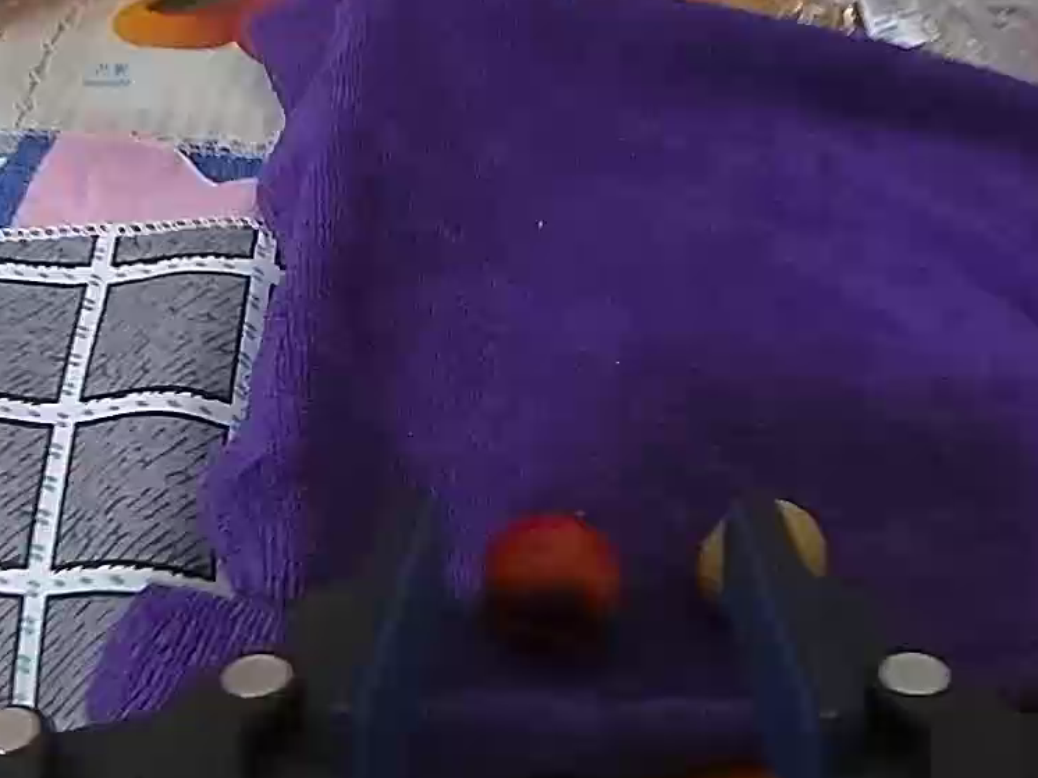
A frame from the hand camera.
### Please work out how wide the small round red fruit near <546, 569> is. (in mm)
Around 24 millimetres

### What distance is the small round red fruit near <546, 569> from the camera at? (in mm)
Around 139 millimetres

